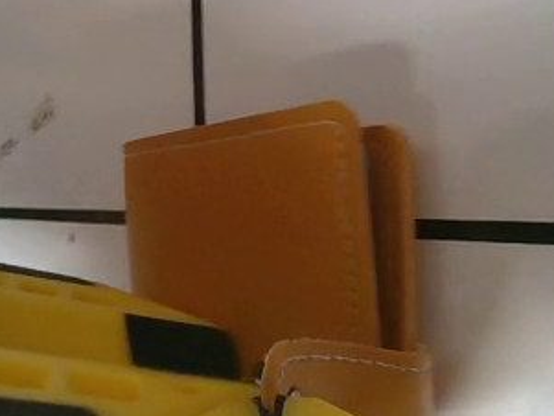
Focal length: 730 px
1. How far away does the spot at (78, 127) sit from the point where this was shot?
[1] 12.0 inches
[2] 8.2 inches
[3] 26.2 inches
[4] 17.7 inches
2
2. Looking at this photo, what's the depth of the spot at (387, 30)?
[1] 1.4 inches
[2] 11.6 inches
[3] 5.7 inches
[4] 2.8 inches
3
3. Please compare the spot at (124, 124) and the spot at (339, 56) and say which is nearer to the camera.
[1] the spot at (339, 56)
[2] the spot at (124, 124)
1
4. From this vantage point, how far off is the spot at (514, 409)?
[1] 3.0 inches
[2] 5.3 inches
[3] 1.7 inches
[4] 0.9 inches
2
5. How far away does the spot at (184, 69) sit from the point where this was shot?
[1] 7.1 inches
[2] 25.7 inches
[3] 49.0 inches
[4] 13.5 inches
1
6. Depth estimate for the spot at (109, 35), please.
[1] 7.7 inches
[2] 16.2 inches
1
